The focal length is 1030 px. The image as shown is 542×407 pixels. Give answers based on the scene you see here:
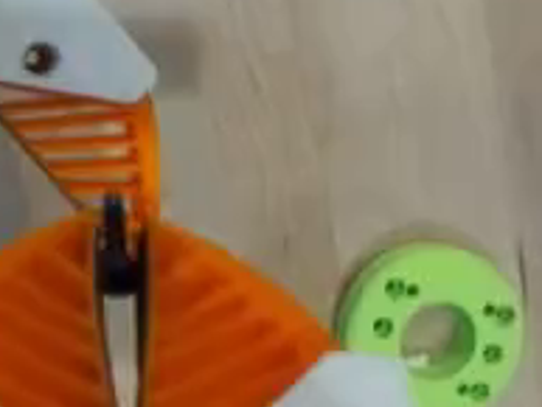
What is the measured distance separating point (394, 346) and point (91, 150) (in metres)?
0.249

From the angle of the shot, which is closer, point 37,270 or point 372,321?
point 37,270

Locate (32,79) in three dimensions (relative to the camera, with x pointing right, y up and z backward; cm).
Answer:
(-6.4, 3.3, -27.0)

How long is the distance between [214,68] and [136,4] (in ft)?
0.152

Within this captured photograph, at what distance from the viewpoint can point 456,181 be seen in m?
0.512

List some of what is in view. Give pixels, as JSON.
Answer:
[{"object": "thin dark screw", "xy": [113, 239]}]

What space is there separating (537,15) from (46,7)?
30.8 cm

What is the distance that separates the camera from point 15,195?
1.473ft

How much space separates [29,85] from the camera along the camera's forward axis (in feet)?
0.885

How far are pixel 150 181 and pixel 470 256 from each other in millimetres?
244

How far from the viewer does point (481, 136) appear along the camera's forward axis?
512 mm

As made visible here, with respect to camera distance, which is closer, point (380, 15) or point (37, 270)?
point (37, 270)

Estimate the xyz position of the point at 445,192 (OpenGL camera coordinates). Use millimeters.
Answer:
(81, 5, -512)

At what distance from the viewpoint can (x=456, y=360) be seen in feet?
1.677

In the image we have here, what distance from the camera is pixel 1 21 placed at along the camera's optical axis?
0.262 m

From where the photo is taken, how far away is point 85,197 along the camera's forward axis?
0.288m

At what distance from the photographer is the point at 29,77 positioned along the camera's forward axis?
269mm
